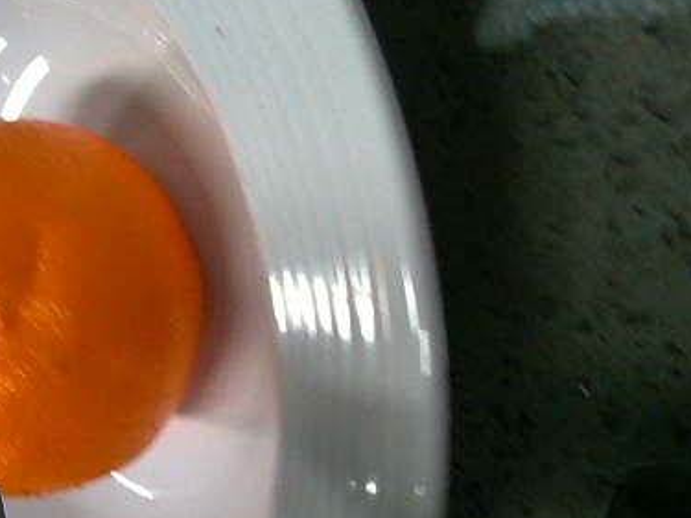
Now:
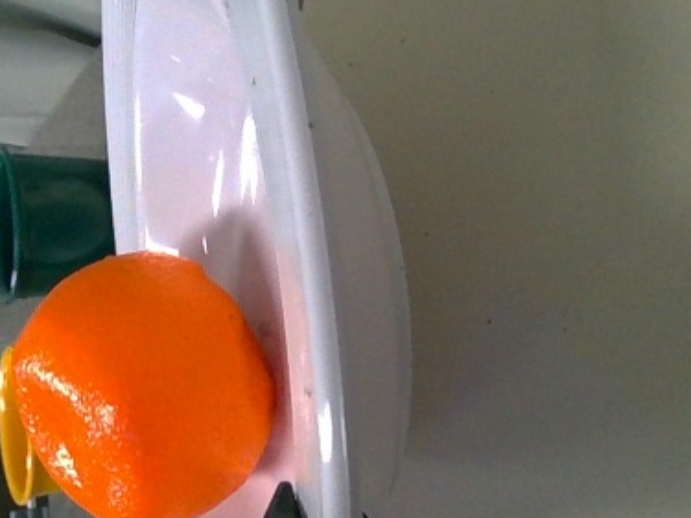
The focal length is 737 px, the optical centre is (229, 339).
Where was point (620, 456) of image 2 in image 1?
out of view
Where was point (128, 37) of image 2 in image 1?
out of view
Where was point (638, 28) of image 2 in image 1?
out of view
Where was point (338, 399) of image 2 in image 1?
moved
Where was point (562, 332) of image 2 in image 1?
out of view
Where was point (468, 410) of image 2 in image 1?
out of view
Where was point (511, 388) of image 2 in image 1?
out of view
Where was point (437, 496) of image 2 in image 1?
out of view
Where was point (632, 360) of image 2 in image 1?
out of view
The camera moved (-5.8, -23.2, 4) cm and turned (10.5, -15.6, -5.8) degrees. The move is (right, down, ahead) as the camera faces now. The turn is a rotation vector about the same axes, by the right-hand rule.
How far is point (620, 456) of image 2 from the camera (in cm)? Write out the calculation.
Same point in image 1: out of view, so can't triangulate
Depth ≈ 12.8 cm
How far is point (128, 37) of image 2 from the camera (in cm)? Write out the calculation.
Same point in image 1: out of view, so can't triangulate
Depth ≈ 19.5 cm
